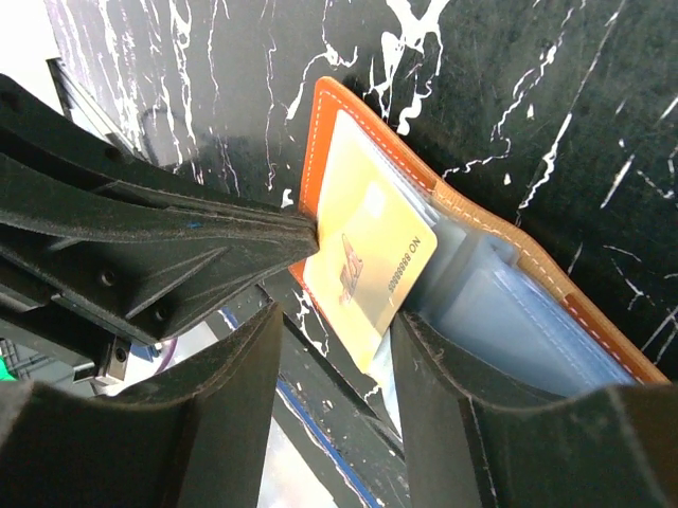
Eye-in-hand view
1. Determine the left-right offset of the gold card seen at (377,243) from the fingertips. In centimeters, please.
Right: 1.4 centimeters.
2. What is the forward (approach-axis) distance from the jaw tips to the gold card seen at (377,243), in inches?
Approximately 0.3 inches.
